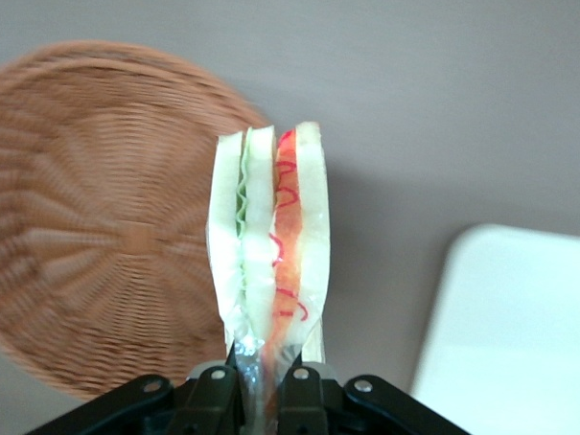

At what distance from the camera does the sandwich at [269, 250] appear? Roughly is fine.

About 5 inches.

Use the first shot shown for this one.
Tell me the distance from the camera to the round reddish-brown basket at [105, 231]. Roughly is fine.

About 13 inches.

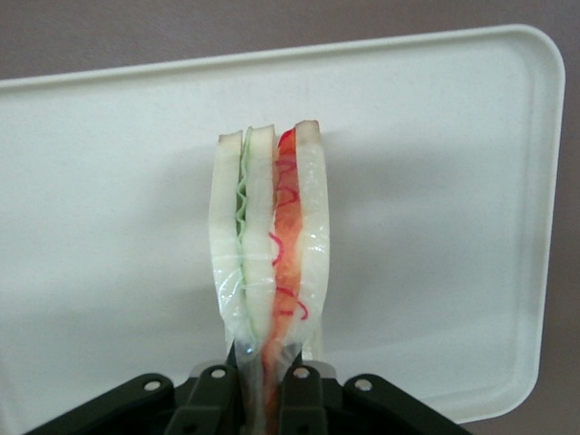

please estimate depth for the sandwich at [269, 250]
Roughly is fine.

About 5 inches.

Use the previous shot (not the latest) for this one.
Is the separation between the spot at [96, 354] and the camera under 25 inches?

Yes.

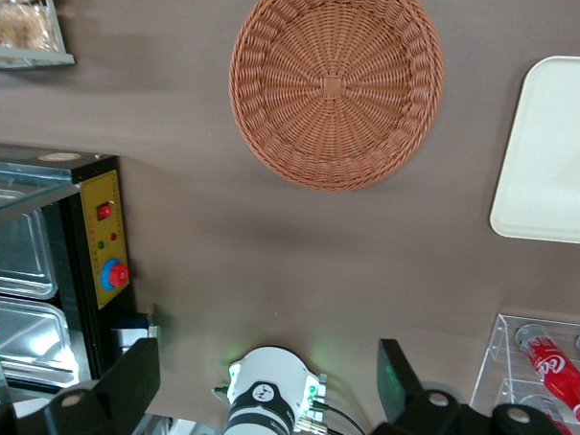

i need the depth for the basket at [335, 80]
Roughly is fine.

About 22 inches.

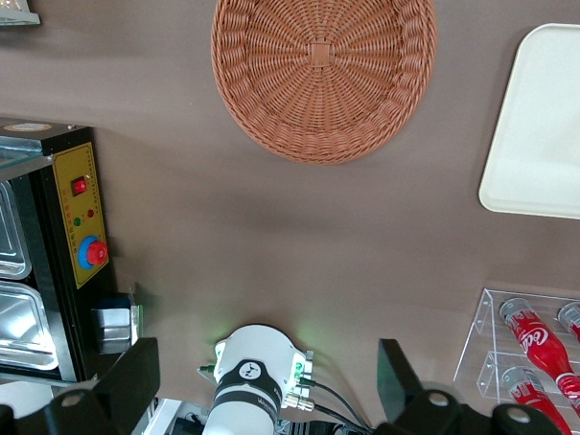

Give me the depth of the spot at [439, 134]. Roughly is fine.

About 22 inches.

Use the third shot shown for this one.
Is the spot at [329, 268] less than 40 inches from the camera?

Yes.

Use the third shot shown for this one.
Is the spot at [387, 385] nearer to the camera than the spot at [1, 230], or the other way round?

The spot at [387, 385].

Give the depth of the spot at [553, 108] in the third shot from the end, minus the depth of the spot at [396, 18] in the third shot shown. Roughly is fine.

-11 inches.

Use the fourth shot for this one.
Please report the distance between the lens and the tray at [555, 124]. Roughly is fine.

About 21 inches.

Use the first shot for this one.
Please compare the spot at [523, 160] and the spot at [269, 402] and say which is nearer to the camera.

The spot at [269, 402].

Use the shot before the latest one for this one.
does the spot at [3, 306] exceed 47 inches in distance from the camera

No.

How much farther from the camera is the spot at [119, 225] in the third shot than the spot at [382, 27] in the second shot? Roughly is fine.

19 inches.

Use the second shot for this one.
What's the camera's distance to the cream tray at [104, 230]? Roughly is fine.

About 9 inches.

